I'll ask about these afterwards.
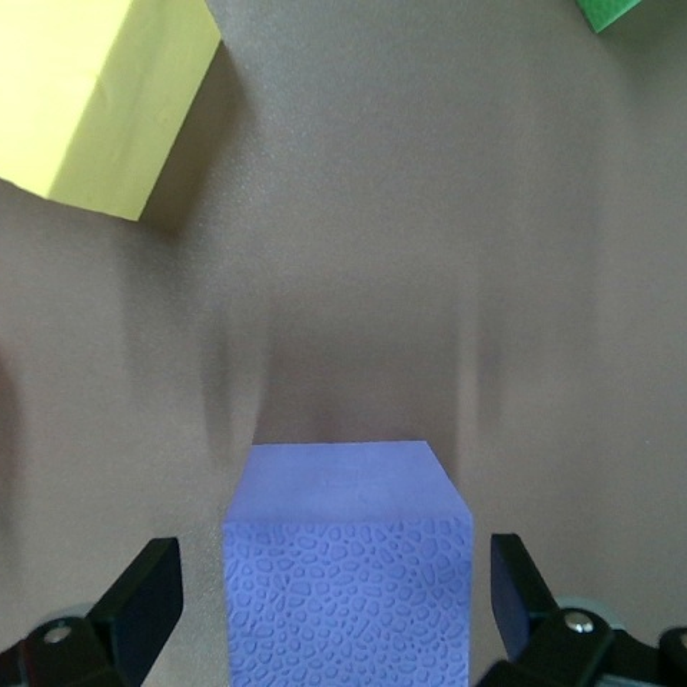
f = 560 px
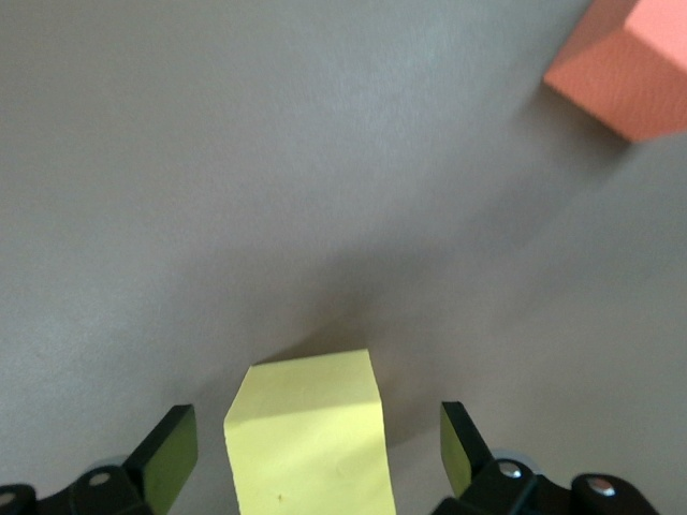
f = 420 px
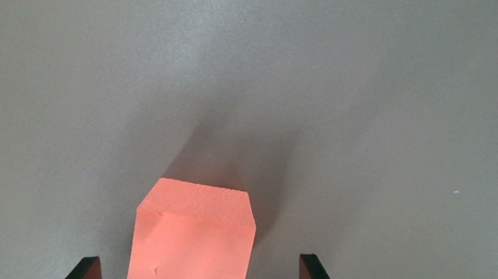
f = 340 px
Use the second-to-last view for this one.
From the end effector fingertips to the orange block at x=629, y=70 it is 187 mm.
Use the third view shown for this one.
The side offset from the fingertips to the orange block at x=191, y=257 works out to 5 mm left.
